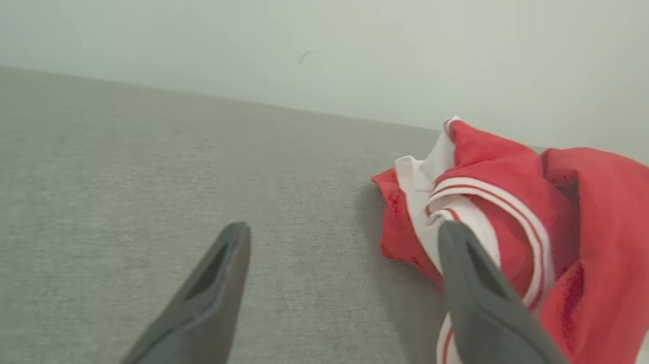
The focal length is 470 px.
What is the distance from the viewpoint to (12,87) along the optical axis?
1.098ft

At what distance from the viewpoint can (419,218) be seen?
0.250m

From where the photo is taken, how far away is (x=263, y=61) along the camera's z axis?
1.933ft

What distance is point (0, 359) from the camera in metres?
0.172

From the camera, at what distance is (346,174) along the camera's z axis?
0.361m

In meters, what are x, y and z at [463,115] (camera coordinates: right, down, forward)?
(0.213, -0.101, 0.716)

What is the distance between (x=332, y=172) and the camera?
35.7 centimetres

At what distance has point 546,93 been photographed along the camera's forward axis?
2.427 feet

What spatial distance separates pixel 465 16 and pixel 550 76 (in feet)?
0.639

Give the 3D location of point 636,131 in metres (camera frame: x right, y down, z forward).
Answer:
(0.581, -0.095, 0.850)

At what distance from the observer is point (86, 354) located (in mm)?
184

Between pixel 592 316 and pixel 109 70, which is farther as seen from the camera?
pixel 109 70

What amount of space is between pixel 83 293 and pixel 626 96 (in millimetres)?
881

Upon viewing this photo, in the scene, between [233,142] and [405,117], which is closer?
[233,142]

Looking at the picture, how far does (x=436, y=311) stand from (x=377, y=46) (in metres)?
0.432

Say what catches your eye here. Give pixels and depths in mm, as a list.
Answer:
- crumpled red-and-white garment (608, 242): 199 mm
